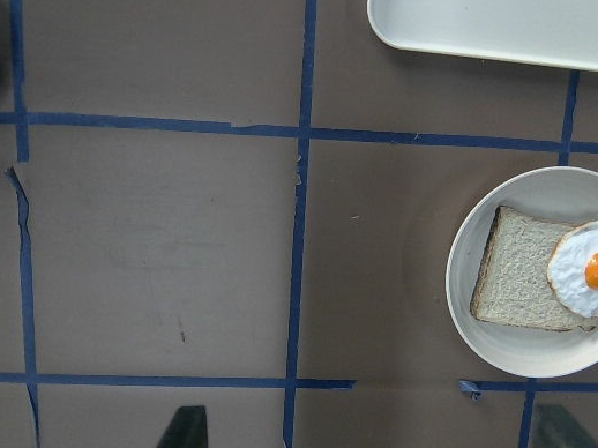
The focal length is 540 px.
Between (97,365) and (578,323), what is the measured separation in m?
0.455

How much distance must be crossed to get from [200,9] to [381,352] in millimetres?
350

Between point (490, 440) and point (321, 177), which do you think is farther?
point (490, 440)

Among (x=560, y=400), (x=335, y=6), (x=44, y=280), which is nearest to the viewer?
(x=335, y=6)

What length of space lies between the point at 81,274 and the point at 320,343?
22.8 centimetres

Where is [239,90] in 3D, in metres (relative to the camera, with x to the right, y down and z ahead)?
(-0.051, -0.116, 0.468)

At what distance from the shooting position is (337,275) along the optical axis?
50.0 cm

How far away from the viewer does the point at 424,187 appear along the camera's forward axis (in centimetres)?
48.7

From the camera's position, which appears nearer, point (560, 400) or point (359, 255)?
point (359, 255)

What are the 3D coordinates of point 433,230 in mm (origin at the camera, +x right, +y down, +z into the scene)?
(125, 6, 494)

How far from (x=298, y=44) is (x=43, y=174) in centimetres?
24.8

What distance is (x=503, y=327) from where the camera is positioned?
0.505 metres

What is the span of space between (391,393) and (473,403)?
84 mm

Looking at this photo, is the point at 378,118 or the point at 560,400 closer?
the point at 378,118

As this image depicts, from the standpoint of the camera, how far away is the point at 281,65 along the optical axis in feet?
1.525

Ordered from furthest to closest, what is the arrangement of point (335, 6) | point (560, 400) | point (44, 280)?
point (560, 400), point (44, 280), point (335, 6)

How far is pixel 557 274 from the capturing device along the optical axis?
476 millimetres

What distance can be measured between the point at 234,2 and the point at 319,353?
1.065 feet

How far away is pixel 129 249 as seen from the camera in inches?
19.27

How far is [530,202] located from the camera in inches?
19.10

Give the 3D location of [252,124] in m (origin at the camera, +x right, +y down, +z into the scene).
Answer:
(-0.041, -0.088, 0.473)

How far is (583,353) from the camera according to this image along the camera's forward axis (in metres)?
0.498

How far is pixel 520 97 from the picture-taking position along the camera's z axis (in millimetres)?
475
